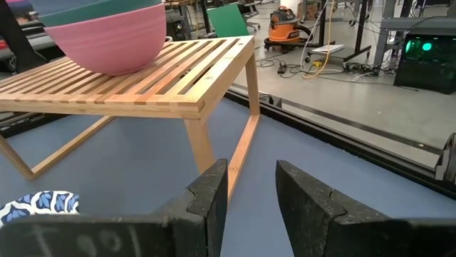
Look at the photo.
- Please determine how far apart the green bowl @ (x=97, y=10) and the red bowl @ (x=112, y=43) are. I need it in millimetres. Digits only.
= 36
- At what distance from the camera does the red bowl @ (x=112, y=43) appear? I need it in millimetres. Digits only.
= 266
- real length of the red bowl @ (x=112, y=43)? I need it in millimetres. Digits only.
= 124
